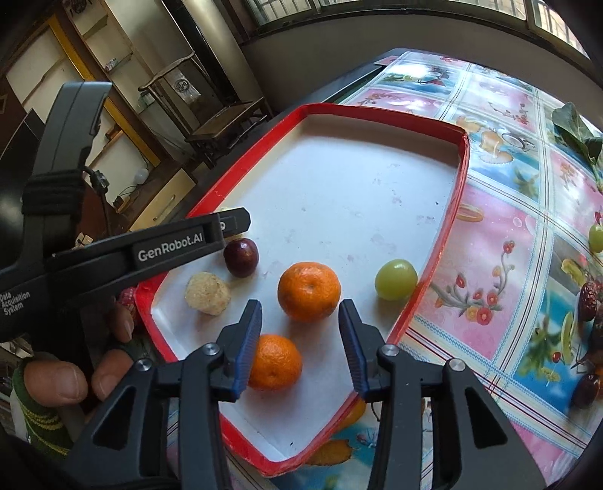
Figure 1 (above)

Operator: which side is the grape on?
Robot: right
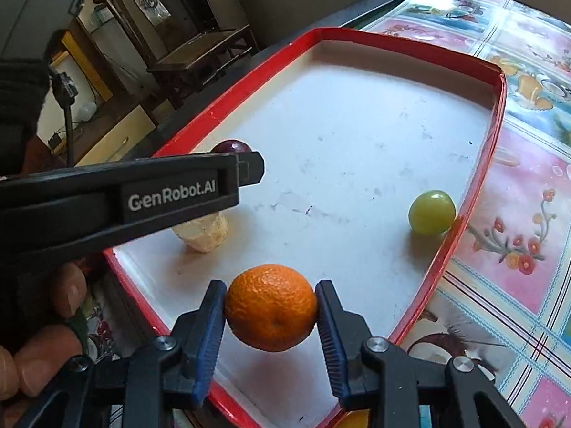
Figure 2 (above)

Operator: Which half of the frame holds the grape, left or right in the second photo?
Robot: right
